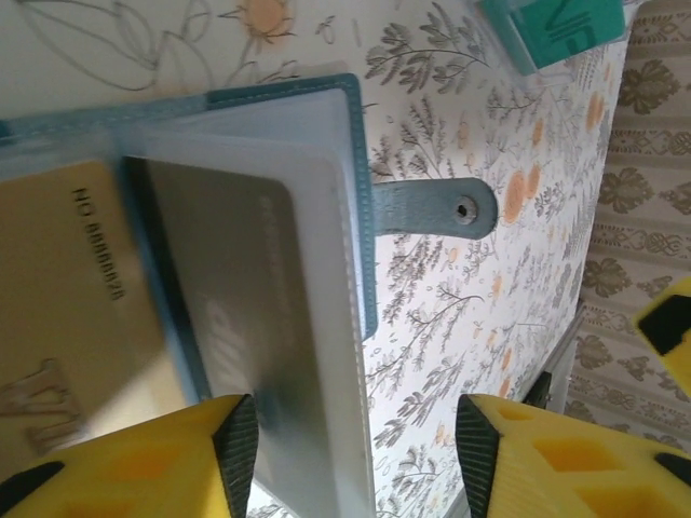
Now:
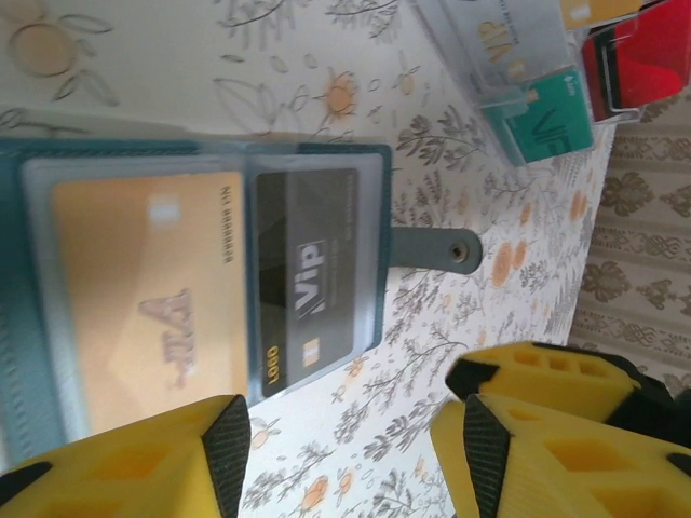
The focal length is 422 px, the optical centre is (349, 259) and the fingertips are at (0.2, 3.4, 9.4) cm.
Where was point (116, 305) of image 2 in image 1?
out of view
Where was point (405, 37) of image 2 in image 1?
out of view
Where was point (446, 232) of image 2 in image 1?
[446, 184]
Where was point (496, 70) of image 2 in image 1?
out of view
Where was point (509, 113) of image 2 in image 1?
[514, 4]
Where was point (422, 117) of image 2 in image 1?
[397, 24]
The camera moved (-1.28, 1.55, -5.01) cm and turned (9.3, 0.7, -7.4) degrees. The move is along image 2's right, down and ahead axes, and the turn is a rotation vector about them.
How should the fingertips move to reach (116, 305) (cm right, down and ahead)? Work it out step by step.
Same point in image 1: out of view, so can't triangulate
Depth by eye ≈ 11.2 cm
Right of the camera = (x - centre x) × depth / focal length = (116 - 349) × 11.2 / 422 = -6.2 cm
Down from the camera = (y - centre y) × depth / focal length = (305 - 259) × 11.2 / 422 = 1.2 cm
From the fingertips = (right, down, depth) - fingertips = (-6.2, 1.2, 11.2) - (0.2, 3.4, 9.4) = (-6.4, -2.2, 1.8) cm
Is that point where the fingertips would close? no
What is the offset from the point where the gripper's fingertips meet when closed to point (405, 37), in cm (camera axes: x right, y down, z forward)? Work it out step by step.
Same point in image 1: out of view, so can't triangulate
Depth by eye ≈ 19.7 cm
Right of the camera = (x - centre x) × depth / focal length = (405 - 349) × 19.7 / 422 = 2.6 cm
Down from the camera = (y - centre y) × depth / focal length = (37 - 259) × 19.7 / 422 = -10.4 cm
From the fingertips = (right, down, depth) - fingertips = (2.6, -10.4, 19.7) - (0.2, 3.4, 9.4) = (2.4, -13.8, 10.3) cm
Is that point where the fingertips would close? no
